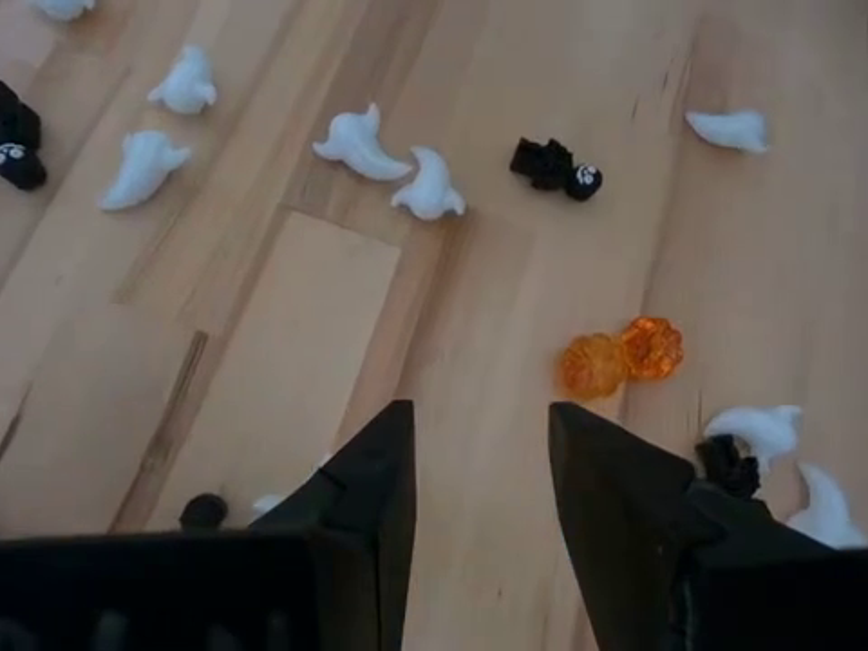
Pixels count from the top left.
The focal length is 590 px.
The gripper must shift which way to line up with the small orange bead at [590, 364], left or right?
right
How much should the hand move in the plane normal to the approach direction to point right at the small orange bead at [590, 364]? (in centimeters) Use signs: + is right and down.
3.7, 2.5
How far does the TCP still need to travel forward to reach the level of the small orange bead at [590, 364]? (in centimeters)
9.1
